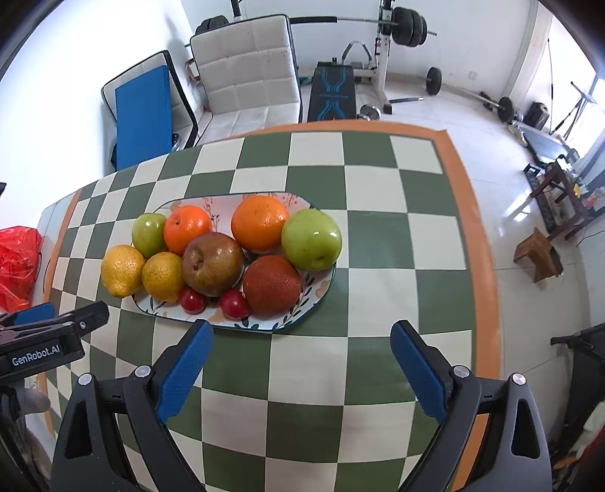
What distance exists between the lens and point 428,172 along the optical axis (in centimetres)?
29.3

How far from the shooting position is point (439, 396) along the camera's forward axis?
0.062 meters

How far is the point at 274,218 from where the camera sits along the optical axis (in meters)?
0.227

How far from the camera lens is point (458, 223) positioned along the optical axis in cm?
26.1

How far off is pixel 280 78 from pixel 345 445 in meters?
1.062

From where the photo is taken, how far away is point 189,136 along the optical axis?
33.42 inches

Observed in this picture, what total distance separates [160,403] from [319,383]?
19.0 centimetres

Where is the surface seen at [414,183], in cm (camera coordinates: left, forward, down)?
(-16.1, 28.8, -10.4)

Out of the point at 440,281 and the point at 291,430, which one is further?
the point at 440,281

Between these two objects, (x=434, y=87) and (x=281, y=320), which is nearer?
(x=281, y=320)

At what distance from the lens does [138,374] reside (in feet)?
0.216

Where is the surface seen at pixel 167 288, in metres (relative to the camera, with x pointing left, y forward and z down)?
(0.141, 0.217, 0.034)

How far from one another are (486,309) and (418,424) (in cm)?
16.1

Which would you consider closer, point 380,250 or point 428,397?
point 428,397

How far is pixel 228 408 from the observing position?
212mm

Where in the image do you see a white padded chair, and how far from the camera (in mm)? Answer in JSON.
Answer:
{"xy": [250, 68], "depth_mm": 680}

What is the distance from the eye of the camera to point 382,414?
19.5cm

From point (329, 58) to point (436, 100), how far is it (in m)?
0.996
